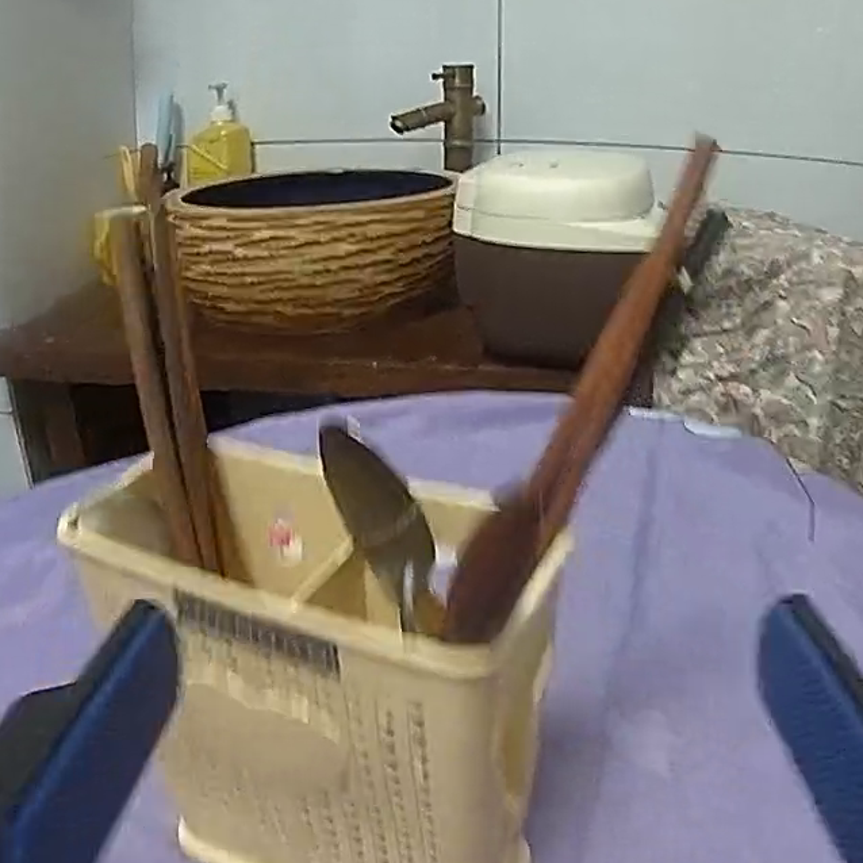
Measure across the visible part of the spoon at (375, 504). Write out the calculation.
Physical size ≈ 5.7 cm
Opposite edges: (328, 422), (427, 594)
Size in the image = √((427 − 328)² + (594 − 422)²) = 198 px
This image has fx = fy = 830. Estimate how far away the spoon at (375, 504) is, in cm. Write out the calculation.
Distance = focal length × physical size / size in the image = 830 × 5.7 / 198 = 23.9 cm
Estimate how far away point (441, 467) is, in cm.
57.4
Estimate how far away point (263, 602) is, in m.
0.199
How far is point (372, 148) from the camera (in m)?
1.212
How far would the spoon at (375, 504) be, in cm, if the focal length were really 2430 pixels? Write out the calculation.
Distance = focal length × physical size / size in the image = 2430 × 5.7 / 198 = 70.0 cm
